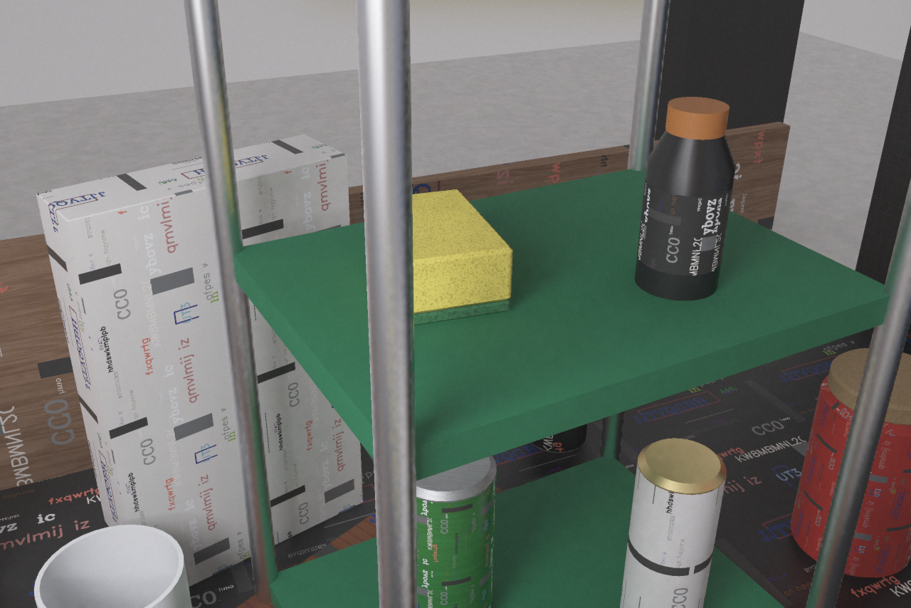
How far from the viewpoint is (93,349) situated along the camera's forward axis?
1.881 ft

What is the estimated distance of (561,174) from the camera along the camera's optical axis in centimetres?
110.5

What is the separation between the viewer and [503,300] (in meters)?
0.490

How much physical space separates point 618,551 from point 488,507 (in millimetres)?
160

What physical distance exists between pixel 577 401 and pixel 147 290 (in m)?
0.291

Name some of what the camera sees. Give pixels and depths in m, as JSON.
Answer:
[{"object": "bottle", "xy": [686, 202], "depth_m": 0.480}, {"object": "jar", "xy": [887, 481], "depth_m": 0.658}]

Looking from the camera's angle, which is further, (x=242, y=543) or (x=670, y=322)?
(x=242, y=543)

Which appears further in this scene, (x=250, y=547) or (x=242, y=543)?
(x=242, y=543)

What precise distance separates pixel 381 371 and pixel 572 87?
4.696m

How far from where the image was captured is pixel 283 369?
2.204 ft

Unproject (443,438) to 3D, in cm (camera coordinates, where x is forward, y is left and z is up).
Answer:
(39.6, 0.5, -5.6)

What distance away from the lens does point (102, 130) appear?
418.4 cm

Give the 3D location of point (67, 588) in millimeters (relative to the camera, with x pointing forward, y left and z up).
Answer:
(612, 248, -182)

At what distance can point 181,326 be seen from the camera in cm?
60.6

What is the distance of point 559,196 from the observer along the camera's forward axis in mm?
635

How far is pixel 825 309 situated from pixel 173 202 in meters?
0.374

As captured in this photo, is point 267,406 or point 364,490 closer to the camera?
point 267,406

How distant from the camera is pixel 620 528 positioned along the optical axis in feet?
2.379
